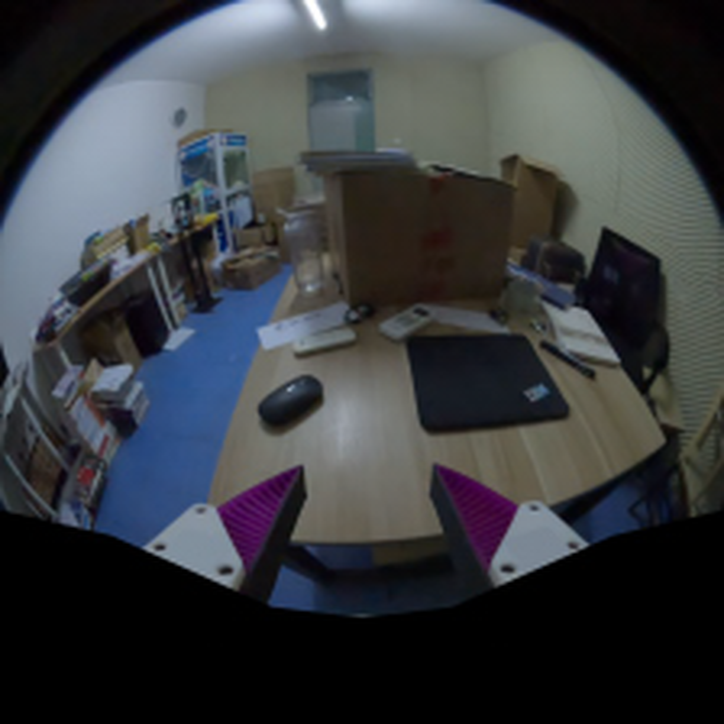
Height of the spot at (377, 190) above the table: 26.1 centimeters.
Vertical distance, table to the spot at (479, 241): 15.2 centimeters.
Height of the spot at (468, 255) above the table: 11.5 centimeters.
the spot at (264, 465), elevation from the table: 0.0 centimeters.
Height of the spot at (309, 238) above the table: 14.7 centimeters.
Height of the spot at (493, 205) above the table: 24.5 centimeters.
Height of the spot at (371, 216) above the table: 20.7 centimeters.
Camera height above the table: 30.4 centimeters.
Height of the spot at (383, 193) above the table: 25.4 centimeters.
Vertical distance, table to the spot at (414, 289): 3.4 centimeters.
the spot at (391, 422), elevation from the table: 0.0 centimeters.
